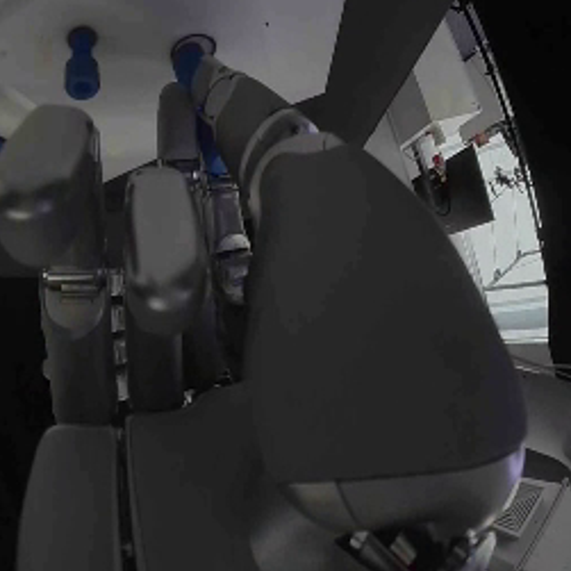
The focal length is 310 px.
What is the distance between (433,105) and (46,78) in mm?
1730

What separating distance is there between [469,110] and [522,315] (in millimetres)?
2813

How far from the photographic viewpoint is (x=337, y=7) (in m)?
0.13

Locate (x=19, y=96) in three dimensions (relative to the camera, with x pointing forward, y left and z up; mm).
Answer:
(96, 125, 62)

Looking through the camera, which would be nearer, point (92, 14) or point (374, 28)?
point (92, 14)

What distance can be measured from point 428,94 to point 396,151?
1.033 feet

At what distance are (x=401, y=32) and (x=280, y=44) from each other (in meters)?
0.10

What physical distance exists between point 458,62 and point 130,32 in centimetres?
198.0

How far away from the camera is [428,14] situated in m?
0.16

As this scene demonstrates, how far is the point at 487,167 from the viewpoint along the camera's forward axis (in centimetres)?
309.2

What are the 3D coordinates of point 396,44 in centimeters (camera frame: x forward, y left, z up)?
(19.2, -8.8, 14.3)

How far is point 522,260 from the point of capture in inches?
120.56

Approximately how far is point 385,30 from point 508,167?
12.560 ft

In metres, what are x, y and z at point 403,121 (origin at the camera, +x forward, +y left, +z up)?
(1.535, -0.679, 0.715)

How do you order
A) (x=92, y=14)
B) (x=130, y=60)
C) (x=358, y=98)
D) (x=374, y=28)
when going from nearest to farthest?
(x=92, y=14) → (x=130, y=60) → (x=374, y=28) → (x=358, y=98)

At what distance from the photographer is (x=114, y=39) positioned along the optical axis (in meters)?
0.10

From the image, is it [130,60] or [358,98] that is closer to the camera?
[130,60]

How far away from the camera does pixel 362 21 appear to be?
0.15 metres

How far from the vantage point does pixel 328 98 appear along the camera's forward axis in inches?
9.82

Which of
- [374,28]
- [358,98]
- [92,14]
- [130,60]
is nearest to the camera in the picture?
[92,14]

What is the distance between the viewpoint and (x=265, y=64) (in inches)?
6.24

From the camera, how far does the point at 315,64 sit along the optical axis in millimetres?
180
